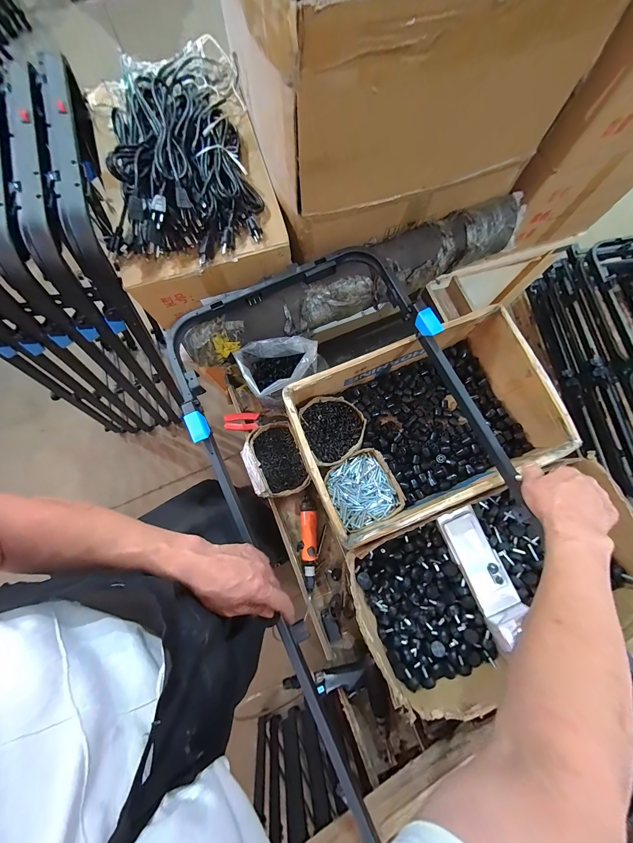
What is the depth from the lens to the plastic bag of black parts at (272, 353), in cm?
71.9
